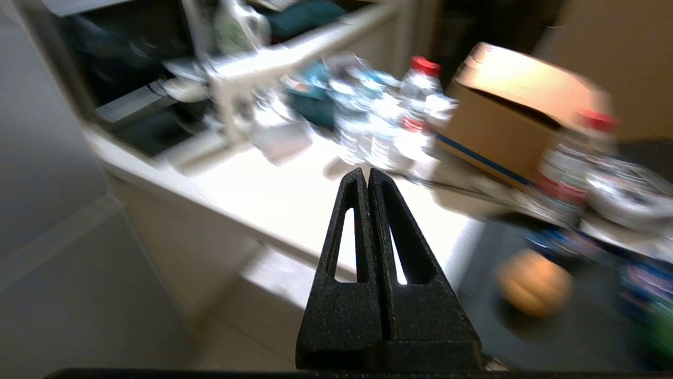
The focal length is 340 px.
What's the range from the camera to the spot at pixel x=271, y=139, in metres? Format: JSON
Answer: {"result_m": 0.793}
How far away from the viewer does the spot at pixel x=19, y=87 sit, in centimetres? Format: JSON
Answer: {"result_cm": 54.3}
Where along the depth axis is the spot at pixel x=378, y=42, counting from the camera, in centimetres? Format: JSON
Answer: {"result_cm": 164.4}
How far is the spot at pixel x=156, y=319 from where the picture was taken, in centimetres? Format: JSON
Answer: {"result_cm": 97.4}
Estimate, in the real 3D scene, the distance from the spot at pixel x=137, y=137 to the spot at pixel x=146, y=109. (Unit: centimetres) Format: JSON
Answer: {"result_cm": 11.6}
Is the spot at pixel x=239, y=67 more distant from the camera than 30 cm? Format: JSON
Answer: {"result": true}
